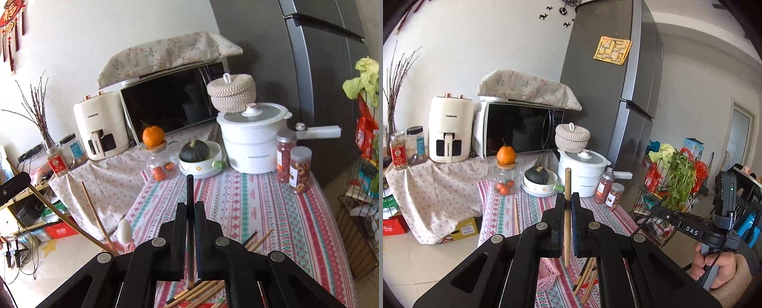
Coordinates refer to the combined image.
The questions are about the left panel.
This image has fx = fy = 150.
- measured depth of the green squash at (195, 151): 58.6cm
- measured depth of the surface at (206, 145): 61.1cm
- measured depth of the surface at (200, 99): 74.1cm
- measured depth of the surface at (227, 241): 7.9cm
